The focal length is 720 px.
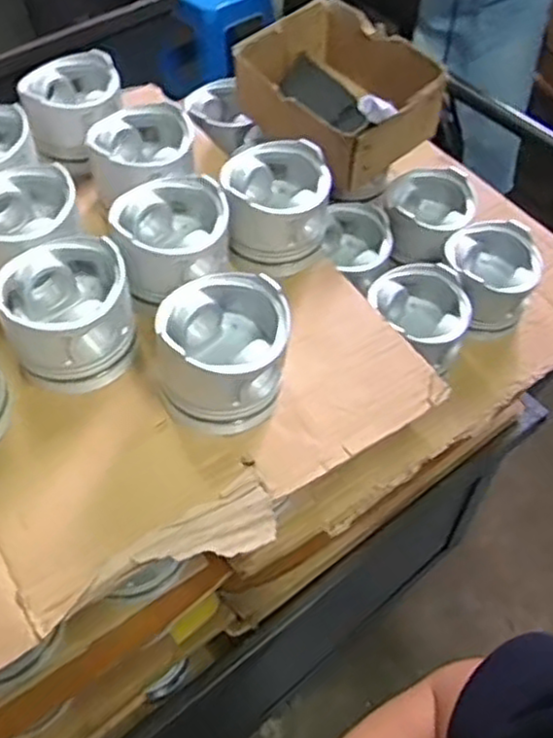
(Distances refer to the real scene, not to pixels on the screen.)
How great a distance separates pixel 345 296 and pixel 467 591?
101.1cm

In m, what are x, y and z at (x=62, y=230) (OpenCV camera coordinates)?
(-0.190, -0.123, 0.639)

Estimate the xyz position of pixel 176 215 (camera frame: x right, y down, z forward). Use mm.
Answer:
(-96, -148, 688)

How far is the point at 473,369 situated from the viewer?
2.555 ft

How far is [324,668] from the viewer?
140.4cm

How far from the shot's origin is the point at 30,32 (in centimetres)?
218.9

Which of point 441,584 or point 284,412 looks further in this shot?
point 441,584

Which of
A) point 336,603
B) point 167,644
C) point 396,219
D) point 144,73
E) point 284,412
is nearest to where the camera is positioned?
point 284,412

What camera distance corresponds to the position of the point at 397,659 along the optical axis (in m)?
1.41

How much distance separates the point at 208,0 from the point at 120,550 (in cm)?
192.0

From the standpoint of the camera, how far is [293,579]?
851 mm

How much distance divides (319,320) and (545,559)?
1.14 metres

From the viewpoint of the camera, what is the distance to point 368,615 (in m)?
1.42

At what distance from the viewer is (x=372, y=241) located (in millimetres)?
829

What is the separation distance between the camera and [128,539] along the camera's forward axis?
0.54 metres

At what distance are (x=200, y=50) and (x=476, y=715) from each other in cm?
215.3

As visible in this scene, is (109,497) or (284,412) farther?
(284,412)

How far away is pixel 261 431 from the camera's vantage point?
60.0cm

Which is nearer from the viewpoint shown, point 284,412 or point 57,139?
point 284,412

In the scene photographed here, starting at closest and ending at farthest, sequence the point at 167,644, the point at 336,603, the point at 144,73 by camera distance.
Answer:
the point at 167,644 → the point at 336,603 → the point at 144,73

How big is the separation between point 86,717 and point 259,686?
820 mm

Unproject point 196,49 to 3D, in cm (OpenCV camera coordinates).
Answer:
(-24.3, -97.6, 216.3)

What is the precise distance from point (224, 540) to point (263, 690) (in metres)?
0.97
